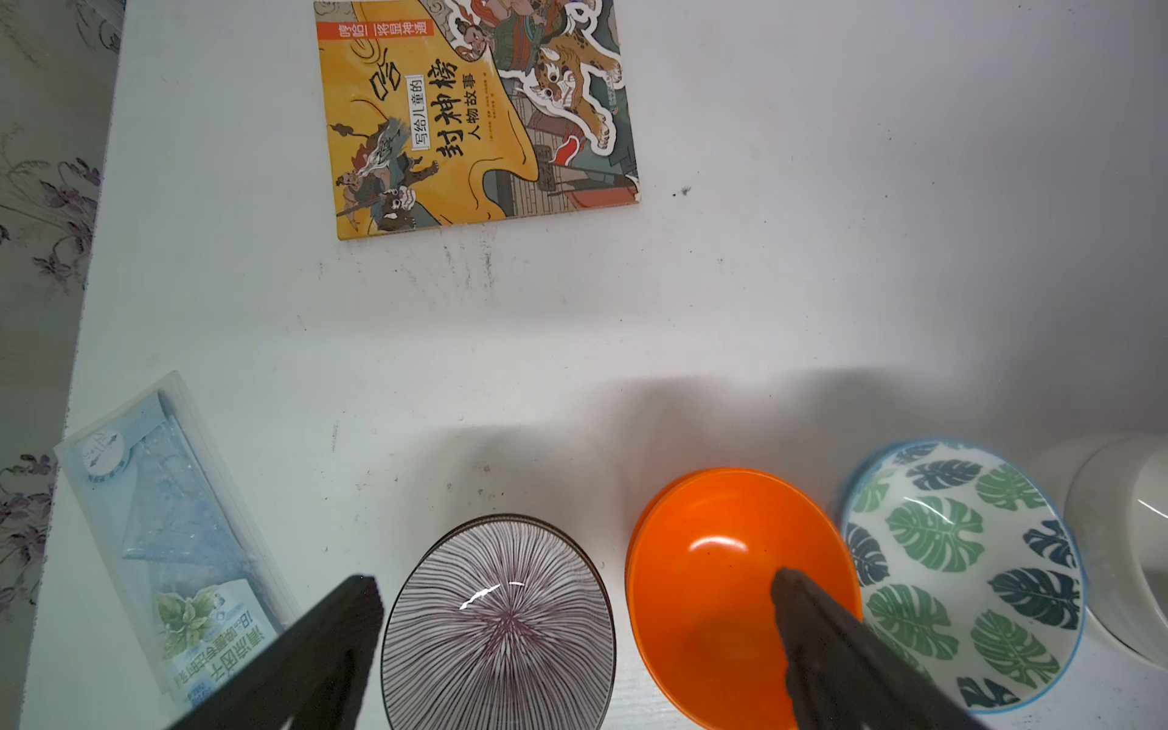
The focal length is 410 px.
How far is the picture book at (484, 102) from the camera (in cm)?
31.4
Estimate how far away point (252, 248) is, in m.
0.31
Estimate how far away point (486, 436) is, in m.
0.29
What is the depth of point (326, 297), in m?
0.30
